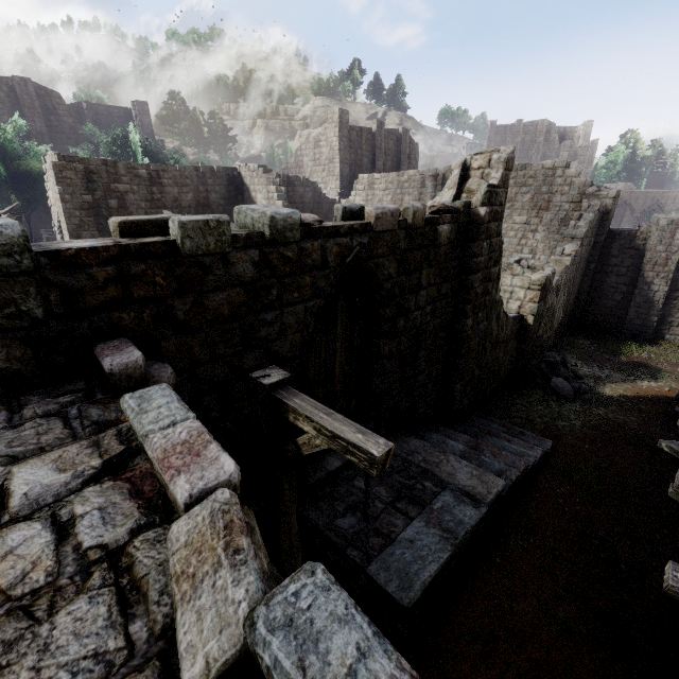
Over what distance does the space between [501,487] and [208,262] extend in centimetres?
634

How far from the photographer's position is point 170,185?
20.7 meters

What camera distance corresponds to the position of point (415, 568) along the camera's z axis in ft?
16.3

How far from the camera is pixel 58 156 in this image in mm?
16734

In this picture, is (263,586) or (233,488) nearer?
(263,586)

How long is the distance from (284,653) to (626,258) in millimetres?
24180

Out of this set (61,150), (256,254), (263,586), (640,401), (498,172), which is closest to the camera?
(263,586)

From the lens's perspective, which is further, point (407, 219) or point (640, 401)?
point (640, 401)

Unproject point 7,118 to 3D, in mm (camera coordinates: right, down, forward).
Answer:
(-29343, -19577, 30047)

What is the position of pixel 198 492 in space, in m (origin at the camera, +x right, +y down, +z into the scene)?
(-0.61, 0.66, 1.47)

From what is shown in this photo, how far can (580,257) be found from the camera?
17125 millimetres

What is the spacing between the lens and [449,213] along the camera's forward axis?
7.03m

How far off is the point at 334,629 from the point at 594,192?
22879 millimetres

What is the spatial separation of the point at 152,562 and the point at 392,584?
4415mm

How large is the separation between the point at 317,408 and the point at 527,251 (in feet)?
72.4

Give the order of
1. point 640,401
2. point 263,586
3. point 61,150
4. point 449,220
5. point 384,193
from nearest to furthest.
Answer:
point 263,586 → point 449,220 → point 640,401 → point 384,193 → point 61,150

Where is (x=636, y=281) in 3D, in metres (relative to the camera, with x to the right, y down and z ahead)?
(16.20, -3.16, 18.55)

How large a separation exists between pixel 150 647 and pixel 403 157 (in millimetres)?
40129

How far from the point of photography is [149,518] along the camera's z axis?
1.64m

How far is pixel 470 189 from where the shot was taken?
819 centimetres

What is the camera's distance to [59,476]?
6.19 ft

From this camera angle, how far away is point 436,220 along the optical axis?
258 inches

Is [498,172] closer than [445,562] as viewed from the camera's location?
No
